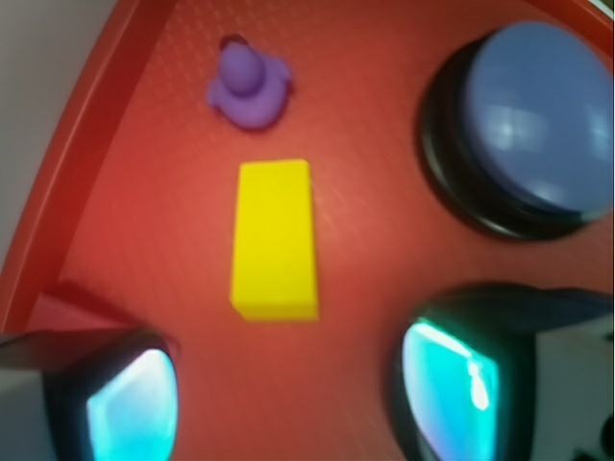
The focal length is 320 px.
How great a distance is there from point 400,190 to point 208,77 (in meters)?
0.102

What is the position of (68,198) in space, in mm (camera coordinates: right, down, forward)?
(-101, -17, 137)

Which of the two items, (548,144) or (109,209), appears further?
(109,209)

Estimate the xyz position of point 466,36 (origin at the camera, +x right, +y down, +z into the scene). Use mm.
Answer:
(81, -92, 138)

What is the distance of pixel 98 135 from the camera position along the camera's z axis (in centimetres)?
14.0

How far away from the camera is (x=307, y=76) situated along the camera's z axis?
5.55 inches

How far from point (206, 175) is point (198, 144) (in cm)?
1.5

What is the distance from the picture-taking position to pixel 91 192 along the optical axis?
0.474 feet

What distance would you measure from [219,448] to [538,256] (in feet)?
0.521

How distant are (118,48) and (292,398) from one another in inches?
6.73

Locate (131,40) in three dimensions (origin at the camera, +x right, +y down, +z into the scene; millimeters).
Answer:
(-74, -89, 137)

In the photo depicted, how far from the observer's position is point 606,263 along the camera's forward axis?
12.5 cm

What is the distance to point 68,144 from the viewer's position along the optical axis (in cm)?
13.1

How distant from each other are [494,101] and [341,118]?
0.060 metres

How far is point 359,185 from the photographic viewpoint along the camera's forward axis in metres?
0.136

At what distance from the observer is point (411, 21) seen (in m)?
0.139

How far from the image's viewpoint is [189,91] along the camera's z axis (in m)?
0.145

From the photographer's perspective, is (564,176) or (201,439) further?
(201,439)

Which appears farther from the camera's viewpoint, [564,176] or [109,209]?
[109,209]

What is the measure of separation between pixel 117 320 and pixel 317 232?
9.7 centimetres

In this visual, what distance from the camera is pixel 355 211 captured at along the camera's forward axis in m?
0.135
